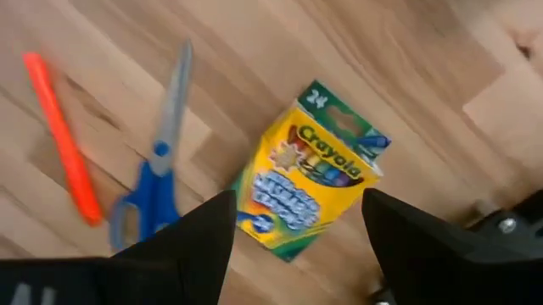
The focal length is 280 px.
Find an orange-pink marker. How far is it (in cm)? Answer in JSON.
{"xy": [58, 135], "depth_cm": 20.8}
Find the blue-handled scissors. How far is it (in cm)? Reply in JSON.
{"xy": [156, 173], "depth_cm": 21.7}
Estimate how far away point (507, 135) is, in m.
0.184
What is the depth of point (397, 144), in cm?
19.3
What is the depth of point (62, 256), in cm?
25.5
